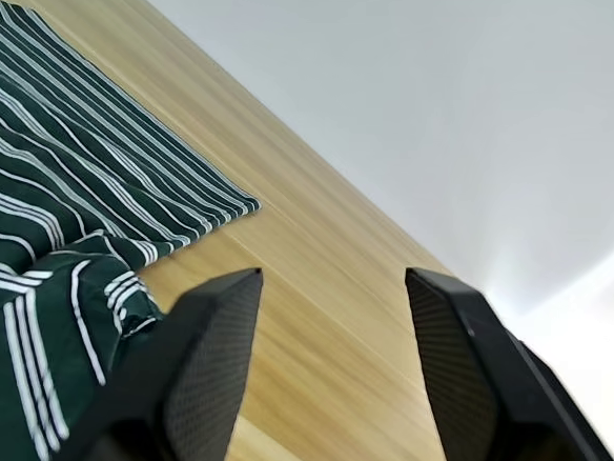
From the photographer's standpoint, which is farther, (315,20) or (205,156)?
(315,20)

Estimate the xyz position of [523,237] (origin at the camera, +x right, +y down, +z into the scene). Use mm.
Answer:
(449, 15, 672)

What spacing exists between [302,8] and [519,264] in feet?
2.154

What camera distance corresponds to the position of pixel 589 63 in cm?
55.7

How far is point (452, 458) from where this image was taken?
0.066 meters

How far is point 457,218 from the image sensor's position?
0.668 m

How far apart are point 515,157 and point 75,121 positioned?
27.00 inches

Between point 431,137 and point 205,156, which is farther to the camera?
point 431,137

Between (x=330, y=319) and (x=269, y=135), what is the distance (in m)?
0.373

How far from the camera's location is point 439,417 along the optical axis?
7.2 centimetres

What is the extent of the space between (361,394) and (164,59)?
52.1 cm

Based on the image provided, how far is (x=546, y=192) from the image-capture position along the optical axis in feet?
2.094

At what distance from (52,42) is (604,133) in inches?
33.06

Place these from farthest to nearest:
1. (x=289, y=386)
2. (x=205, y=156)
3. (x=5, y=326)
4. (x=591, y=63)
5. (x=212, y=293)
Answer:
(x=591, y=63), (x=205, y=156), (x=289, y=386), (x=5, y=326), (x=212, y=293)

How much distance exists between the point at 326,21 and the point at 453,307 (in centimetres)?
62.9

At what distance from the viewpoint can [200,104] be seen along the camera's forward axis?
1.543 ft

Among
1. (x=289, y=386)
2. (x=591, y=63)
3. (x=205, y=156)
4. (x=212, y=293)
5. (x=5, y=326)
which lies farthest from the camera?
(x=591, y=63)

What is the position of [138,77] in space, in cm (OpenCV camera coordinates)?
(-21.0, -18.9, 41.1)

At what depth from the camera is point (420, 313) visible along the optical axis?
8.7cm

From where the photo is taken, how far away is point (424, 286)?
85 millimetres

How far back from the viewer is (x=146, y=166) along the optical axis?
29.5 cm

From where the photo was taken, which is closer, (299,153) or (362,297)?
(362,297)

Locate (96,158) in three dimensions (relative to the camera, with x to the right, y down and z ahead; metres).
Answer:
(-0.171, -0.058, 0.263)
